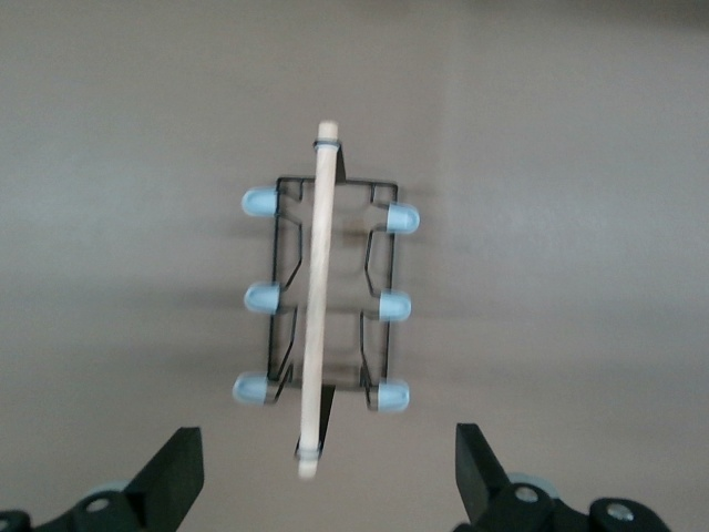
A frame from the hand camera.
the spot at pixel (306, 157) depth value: 47 cm
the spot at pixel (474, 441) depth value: 13 cm
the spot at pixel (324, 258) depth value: 30 cm
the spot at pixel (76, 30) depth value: 46 cm
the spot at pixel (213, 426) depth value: 48 cm
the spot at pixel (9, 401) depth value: 48 cm
